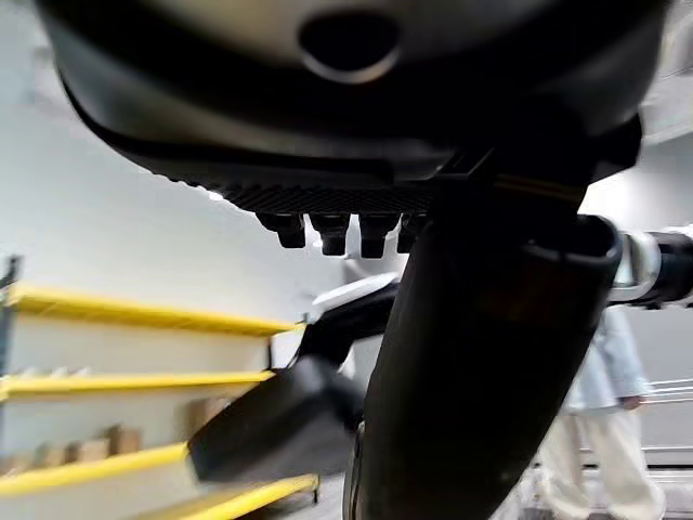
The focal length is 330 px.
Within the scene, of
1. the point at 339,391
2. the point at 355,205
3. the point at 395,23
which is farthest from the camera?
the point at 339,391

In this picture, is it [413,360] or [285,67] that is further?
[413,360]

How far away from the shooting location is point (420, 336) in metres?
0.074

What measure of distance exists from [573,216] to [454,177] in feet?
0.086

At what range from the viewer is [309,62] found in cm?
5.0

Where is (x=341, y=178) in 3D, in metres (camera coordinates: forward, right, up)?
(0.062, -0.003, 0.019)

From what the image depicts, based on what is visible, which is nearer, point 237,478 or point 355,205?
point 355,205

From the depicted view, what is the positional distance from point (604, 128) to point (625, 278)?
0.268 m

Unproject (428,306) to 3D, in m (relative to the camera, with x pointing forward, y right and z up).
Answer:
(0.071, 0.015, -0.006)

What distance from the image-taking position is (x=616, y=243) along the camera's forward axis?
0.068m

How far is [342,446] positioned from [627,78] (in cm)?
21.8

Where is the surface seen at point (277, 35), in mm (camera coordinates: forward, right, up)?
(47, -12, 35)

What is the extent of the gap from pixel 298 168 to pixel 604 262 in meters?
0.062

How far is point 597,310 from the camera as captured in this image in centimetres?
6.6

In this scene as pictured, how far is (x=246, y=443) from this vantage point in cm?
21.0

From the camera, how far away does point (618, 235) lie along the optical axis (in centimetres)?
7.0

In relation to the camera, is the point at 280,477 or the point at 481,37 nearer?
the point at 481,37

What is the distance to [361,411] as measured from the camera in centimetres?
20.4

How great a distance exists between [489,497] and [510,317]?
0.167 ft

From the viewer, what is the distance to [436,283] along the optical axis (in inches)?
2.69

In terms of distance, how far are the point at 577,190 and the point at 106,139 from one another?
0.297 feet

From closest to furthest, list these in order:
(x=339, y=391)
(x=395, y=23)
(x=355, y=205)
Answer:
(x=395, y=23) < (x=355, y=205) < (x=339, y=391)

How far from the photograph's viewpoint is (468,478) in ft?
0.252
